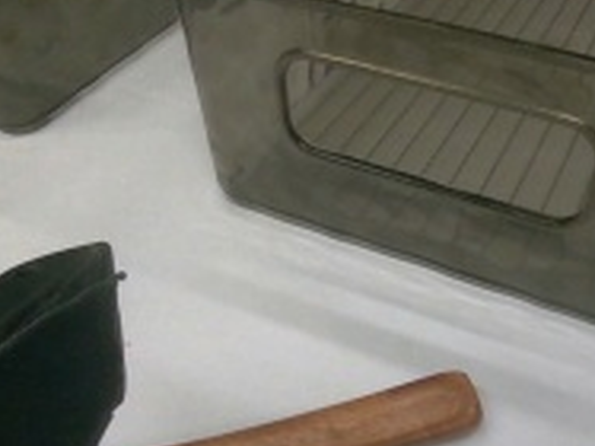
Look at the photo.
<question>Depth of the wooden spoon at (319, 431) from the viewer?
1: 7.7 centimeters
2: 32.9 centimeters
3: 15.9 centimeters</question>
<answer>3</answer>
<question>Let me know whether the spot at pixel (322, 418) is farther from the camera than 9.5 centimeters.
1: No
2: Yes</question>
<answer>2</answer>
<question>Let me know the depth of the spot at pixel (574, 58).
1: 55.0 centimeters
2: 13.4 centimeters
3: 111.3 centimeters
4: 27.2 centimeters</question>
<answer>2</answer>
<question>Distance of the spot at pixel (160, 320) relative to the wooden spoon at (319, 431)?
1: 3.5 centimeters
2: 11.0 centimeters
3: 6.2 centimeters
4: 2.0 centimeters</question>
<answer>3</answer>
